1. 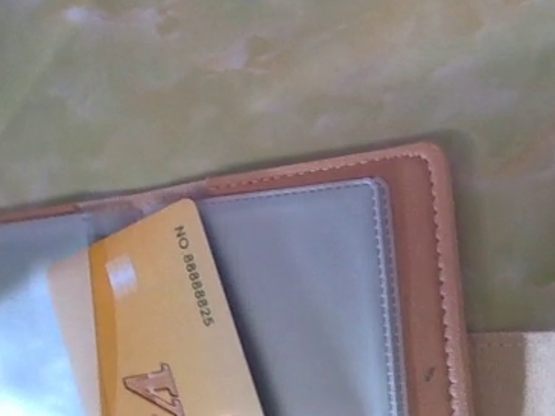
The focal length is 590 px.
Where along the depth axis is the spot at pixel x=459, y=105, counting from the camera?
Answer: approximately 12.7 cm
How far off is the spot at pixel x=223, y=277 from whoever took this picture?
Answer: approximately 14.2 cm
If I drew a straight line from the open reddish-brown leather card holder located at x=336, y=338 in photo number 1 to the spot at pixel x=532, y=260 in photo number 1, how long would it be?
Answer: approximately 4.5 cm
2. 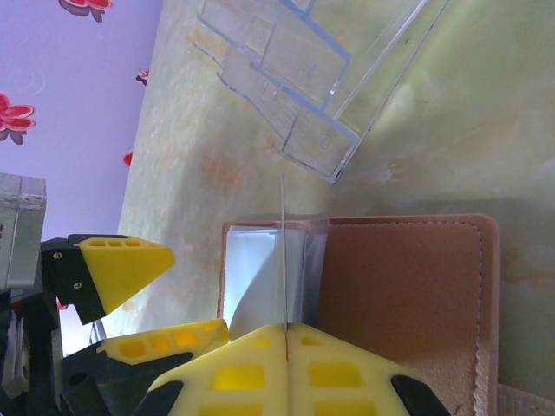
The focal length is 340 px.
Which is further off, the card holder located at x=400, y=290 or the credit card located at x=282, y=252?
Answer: the credit card
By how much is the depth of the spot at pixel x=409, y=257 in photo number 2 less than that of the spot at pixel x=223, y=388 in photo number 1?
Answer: 3.2 cm
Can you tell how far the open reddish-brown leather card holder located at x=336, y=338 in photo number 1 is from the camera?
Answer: approximately 13.1 cm
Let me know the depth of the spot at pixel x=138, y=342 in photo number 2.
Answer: approximately 14.8 cm
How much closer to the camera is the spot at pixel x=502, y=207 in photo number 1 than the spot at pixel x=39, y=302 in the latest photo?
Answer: 4.9 cm
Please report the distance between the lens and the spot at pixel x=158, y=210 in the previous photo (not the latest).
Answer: approximately 15.8 cm
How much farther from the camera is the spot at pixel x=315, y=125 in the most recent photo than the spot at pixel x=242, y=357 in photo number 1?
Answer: 3.0 cm
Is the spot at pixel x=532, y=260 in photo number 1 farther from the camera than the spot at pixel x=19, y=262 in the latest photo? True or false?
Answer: false
